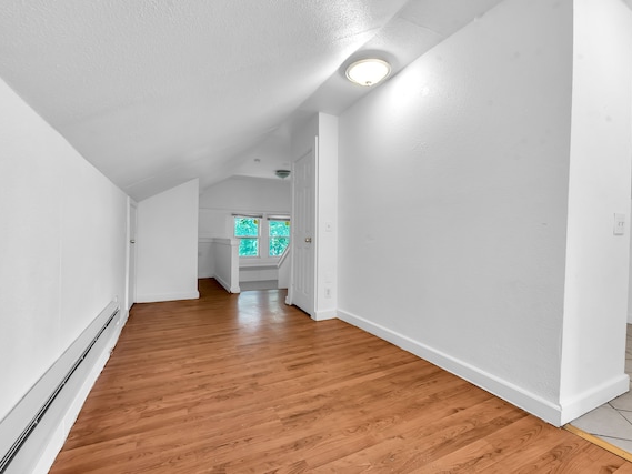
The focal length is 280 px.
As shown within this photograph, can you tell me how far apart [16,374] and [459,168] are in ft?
7.94

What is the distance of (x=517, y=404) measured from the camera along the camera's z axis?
158 centimetres

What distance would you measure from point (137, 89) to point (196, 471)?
1.53 metres

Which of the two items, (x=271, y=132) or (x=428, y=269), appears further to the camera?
(x=271, y=132)

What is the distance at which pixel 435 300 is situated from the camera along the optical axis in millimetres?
2134

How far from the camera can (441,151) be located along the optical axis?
2094 mm

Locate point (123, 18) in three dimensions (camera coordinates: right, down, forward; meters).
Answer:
(-0.50, -0.57, 0.74)

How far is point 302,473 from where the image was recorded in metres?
1.13

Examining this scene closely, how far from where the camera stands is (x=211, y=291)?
17.4ft

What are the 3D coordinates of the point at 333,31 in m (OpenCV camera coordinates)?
(0.09, -1.06, 1.45)

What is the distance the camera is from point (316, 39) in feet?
4.70

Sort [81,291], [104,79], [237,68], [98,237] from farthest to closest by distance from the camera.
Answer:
1. [98,237]
2. [81,291]
3. [237,68]
4. [104,79]

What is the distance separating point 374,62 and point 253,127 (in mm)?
1235

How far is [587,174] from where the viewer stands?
145 cm

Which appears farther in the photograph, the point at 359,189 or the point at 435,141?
the point at 359,189

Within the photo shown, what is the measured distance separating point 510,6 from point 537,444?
7.85 ft

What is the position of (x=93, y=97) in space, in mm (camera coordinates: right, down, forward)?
(-791, -500, 1025)

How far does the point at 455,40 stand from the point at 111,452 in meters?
3.11

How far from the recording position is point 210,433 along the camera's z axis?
138 cm

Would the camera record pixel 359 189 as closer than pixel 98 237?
No

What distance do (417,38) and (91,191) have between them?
98.0 inches

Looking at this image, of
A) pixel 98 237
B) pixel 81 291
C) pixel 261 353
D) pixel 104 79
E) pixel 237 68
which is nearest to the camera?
pixel 104 79

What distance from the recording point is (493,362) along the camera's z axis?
172 centimetres
